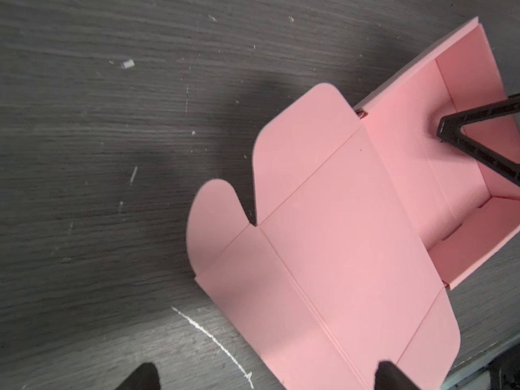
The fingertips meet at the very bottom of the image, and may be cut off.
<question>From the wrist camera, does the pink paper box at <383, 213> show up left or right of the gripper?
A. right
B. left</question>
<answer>A</answer>
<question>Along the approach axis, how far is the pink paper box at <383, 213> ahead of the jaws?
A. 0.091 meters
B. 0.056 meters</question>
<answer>A</answer>
